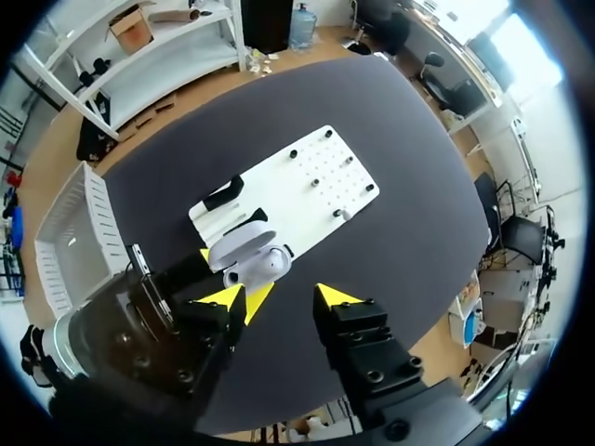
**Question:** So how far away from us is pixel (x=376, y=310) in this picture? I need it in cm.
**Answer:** The camera is 7.5 cm from pixel (x=376, y=310).

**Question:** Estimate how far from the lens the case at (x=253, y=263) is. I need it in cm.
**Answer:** Its depth is about 12.7 cm.

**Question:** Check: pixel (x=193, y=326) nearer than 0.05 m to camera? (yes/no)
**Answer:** No

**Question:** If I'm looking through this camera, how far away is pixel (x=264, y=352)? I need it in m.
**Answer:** Somewhere near 0.273 m.

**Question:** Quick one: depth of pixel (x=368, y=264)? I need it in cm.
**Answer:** I'd estimate 31.2 cm.

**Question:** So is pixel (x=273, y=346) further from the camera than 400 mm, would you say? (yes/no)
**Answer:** No

